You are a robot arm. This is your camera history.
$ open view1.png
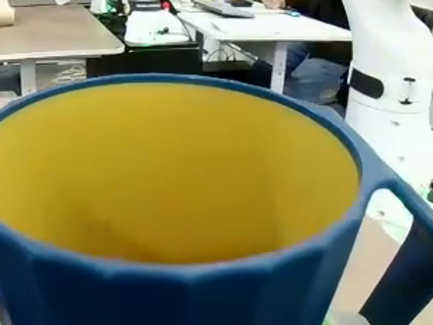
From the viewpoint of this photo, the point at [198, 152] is 12.5 centimeters away.
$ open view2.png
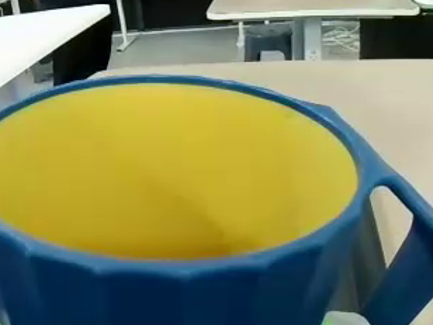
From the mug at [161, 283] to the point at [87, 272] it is 0.9 centimeters.
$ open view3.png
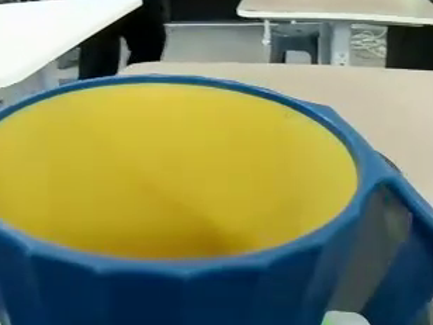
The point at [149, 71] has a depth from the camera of 56.6 centimeters.
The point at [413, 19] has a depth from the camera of 129.9 centimeters.
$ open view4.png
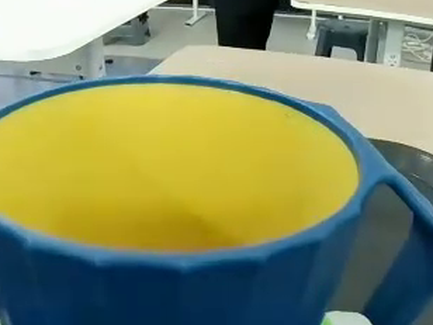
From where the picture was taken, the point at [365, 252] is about 25.3 centimeters away.
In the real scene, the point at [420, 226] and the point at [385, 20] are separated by 132.9 centimeters, point to point.
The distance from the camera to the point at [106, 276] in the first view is 6.2 centimeters.
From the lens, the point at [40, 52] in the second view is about 77.1 centimeters away.
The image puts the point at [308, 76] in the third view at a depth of 52.8 centimeters.
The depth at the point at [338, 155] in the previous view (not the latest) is 10.0 centimeters.
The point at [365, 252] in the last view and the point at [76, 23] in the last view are 57.1 centimeters apart.
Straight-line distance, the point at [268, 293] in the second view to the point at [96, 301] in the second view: 2.3 centimeters.
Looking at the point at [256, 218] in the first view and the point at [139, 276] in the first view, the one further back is the point at [256, 218] in the first view.
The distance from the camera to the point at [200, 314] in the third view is 6.5 centimeters.
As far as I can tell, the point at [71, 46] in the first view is 154.1 centimeters from the camera.
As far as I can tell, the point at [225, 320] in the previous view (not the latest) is 6.7 centimeters from the camera.
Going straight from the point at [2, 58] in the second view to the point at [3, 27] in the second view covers 29.0 centimeters.
